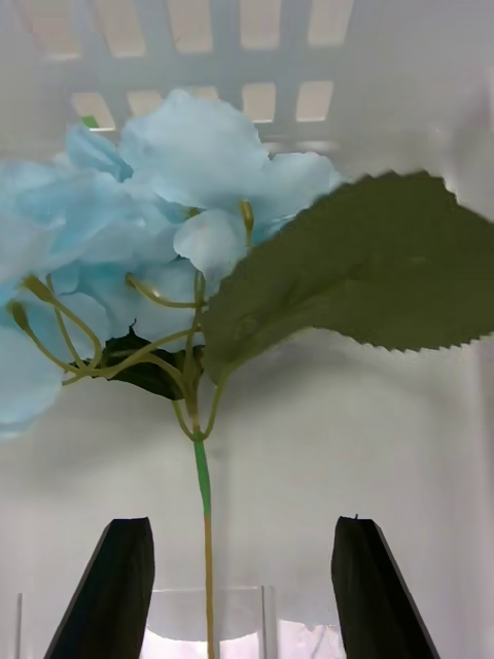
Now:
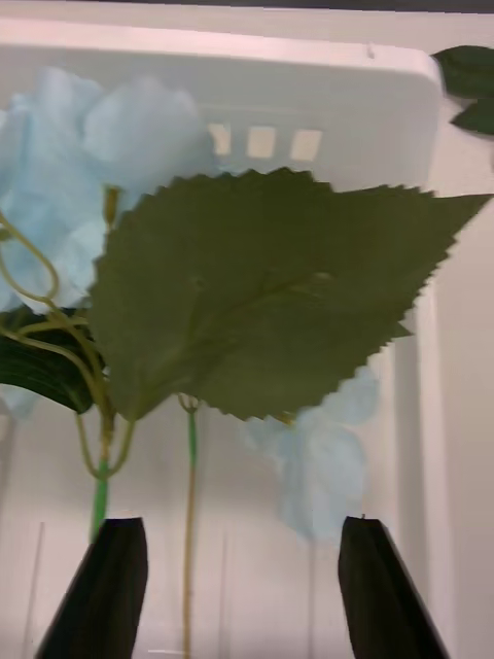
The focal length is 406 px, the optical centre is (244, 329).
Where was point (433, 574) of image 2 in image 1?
out of view
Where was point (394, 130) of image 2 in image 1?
out of view
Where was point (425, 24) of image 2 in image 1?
out of view
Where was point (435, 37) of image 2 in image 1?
out of view
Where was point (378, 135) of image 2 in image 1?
out of view
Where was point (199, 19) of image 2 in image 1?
out of view
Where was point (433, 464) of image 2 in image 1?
out of view
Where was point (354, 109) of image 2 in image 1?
out of view
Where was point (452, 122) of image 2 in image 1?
out of view
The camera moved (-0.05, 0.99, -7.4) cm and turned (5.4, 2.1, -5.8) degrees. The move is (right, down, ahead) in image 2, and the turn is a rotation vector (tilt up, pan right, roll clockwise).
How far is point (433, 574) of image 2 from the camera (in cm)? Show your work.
Same point in image 1: out of view, so can't triangulate
Depth by eye: about 21.2 cm
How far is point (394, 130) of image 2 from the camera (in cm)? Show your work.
Same point in image 1: out of view, so can't triangulate
Depth by eye: about 21.6 cm
